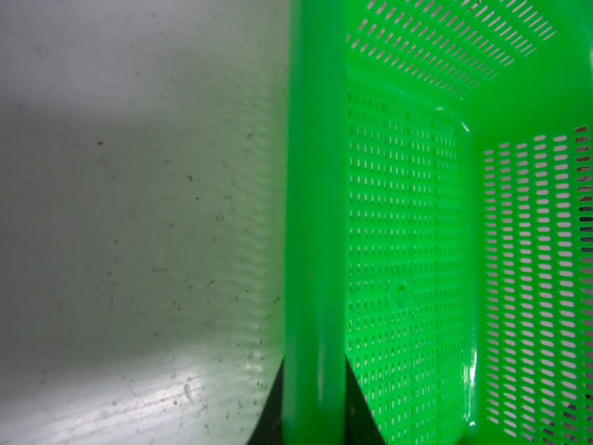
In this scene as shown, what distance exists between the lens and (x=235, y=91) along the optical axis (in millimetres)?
144

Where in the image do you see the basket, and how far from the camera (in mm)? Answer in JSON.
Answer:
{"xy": [312, 192], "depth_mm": 62}

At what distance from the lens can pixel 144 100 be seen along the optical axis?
12.7 cm

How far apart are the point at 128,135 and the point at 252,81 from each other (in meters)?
0.07

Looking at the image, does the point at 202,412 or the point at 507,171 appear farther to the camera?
the point at 507,171

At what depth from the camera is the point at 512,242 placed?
0.21 metres

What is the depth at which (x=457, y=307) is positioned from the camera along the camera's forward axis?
0.725 feet

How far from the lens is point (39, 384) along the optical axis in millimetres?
110

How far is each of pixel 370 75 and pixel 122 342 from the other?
209mm

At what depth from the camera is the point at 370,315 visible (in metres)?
0.18

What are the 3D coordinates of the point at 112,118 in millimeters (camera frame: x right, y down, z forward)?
(-85, -45, 121)

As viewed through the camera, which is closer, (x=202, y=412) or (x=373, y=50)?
(x=202, y=412)

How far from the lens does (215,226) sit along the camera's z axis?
13.9 cm

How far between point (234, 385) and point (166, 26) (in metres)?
0.18

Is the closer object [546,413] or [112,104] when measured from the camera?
[112,104]

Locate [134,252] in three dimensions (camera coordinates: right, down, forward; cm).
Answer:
(-7.6, 1.3, 12.4)

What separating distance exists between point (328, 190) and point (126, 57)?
0.416ft

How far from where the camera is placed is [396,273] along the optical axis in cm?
19.1
